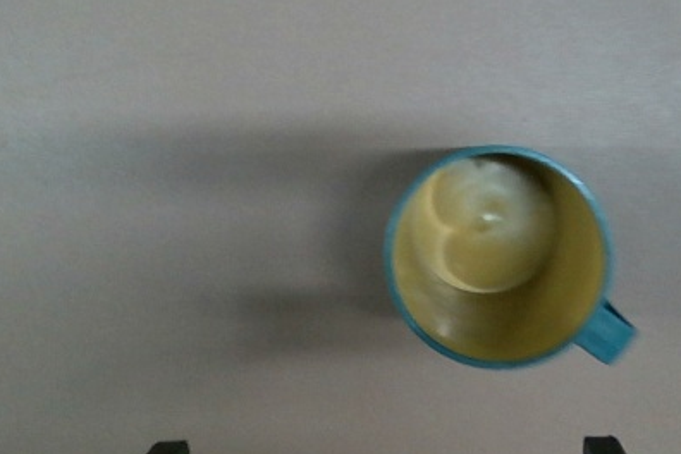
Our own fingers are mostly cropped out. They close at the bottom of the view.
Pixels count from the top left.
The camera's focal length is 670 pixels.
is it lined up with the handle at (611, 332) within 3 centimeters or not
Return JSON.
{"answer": false}
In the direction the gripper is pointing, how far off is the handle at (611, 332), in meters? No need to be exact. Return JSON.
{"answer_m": 0.10}
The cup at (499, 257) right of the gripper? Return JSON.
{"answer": true}
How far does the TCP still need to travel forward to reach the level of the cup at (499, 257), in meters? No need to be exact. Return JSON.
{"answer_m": 0.17}
